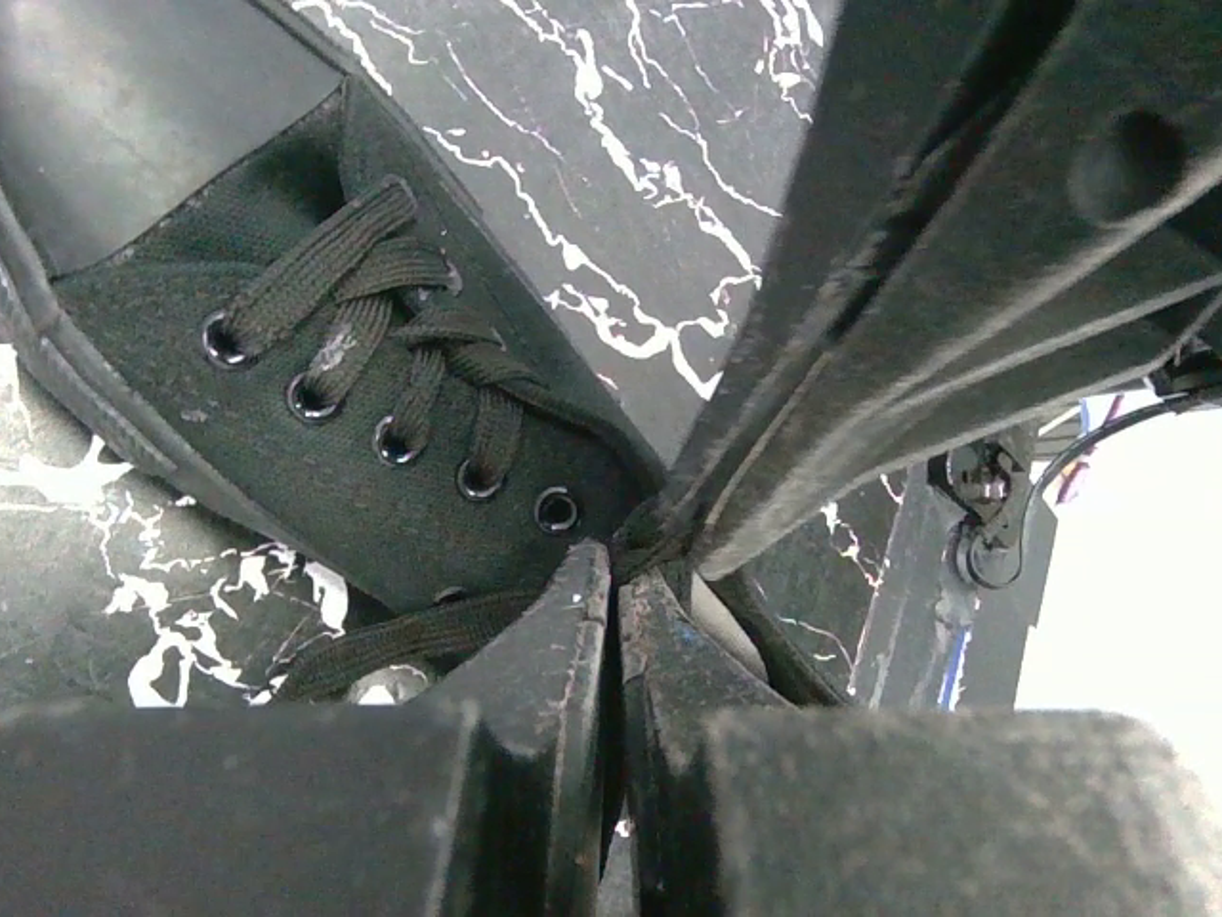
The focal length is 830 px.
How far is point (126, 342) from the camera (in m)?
0.13
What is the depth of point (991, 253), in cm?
8.1
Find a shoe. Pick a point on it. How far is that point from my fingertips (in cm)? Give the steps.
Where the fingertips would meet: at (611, 565), depth ≈ 14.9 cm
Shoe: at (254, 291), depth ≈ 13.1 cm
Ahead = object depth − fingertip depth = 13.1 − 14.9 = -1.8 cm
Right of the fingertips ≈ -5.7 cm
Down from the fingertips ≈ -4.6 cm
Total distance = √(ahead² + right² + down²) = √((-1.8)² + (-5.7)² + (-4.6)²) = 7.5 cm
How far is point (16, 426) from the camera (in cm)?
14.9
